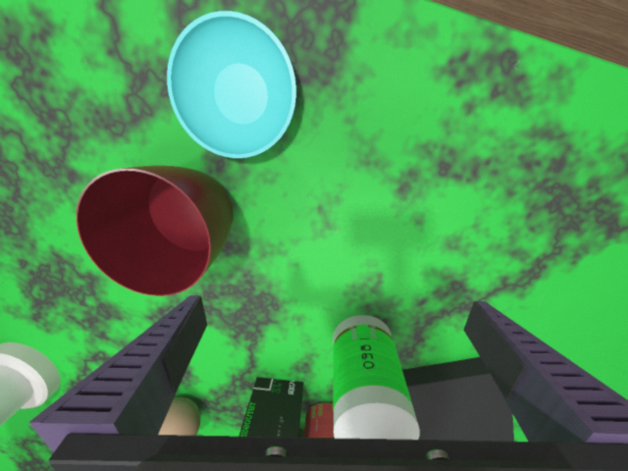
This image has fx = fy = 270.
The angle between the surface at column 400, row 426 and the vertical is 34 deg.
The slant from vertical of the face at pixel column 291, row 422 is 0 deg.
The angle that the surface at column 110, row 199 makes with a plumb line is 5 deg.
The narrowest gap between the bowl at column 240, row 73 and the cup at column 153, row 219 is 2.2cm.
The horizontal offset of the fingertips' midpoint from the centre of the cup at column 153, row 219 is 13.4cm.
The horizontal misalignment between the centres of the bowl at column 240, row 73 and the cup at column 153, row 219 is 11.4cm.
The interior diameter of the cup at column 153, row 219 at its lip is 9.3cm.
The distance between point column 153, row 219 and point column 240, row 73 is 15.4cm.
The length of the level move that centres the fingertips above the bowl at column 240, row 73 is 12.4cm.
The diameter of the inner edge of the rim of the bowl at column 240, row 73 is 8.9cm.
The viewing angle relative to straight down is 21 deg.
